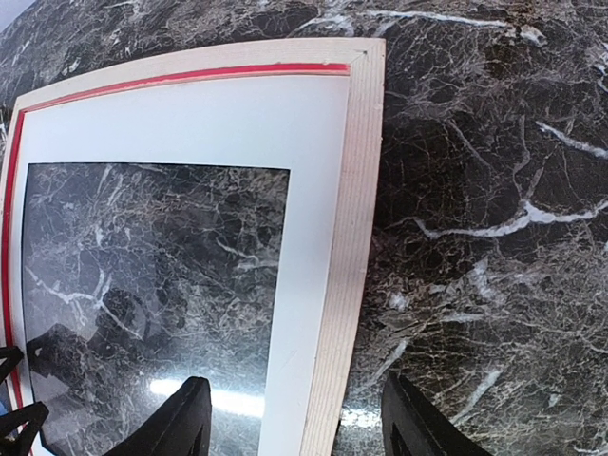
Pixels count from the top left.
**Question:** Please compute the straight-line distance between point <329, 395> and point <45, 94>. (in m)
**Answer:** 0.309 m

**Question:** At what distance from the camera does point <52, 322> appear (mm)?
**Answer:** 221 mm

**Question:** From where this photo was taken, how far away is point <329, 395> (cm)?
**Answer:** 13.6 cm

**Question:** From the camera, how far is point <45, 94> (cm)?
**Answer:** 20.6 cm

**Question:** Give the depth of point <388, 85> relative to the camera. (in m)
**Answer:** 0.150 m

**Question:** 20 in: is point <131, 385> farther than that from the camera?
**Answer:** no

